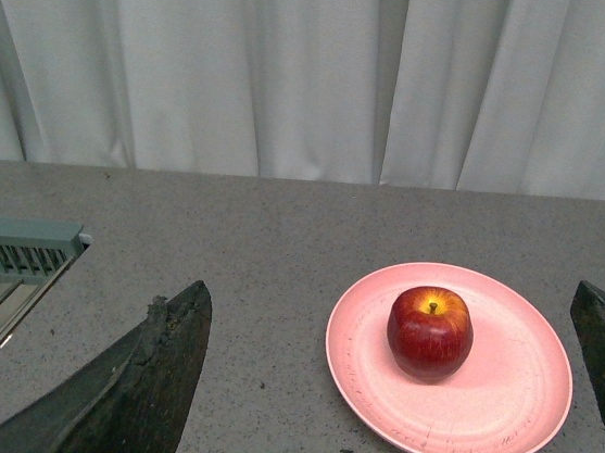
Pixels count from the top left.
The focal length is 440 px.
Prompt: Quick one: is the apple near (428, 328) under 4 cm wide?
Response: No.

Prompt: What's the actual width across the plate near (501, 407) (cm)?
Response: 22.1 cm.

Prompt: Find the distance between the apple near (428, 328) and the camera. [cm]
Response: 36.1 cm.

